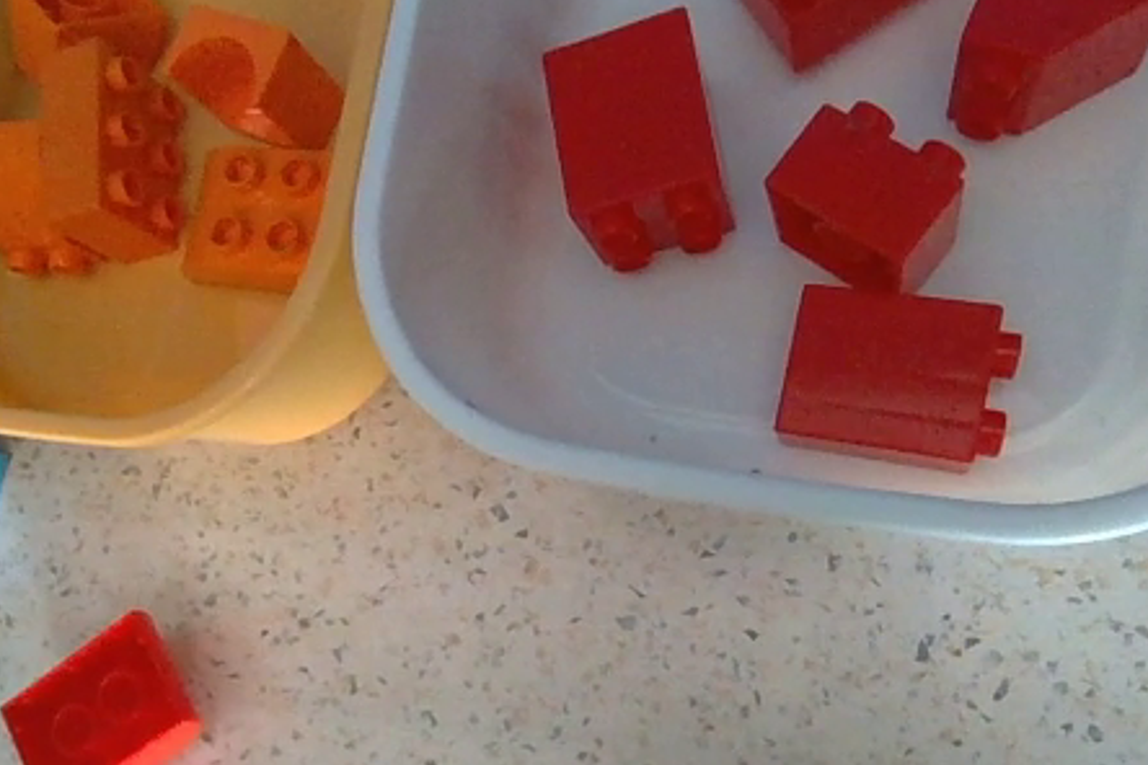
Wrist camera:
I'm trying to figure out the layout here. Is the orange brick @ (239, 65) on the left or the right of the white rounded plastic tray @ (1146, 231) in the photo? Left.
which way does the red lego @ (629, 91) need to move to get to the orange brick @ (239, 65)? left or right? Left.
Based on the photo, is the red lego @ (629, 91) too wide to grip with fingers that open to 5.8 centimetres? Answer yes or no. No.
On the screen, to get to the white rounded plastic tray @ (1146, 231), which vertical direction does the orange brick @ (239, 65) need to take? Down.
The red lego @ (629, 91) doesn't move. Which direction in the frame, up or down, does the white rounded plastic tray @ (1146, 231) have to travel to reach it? Up.
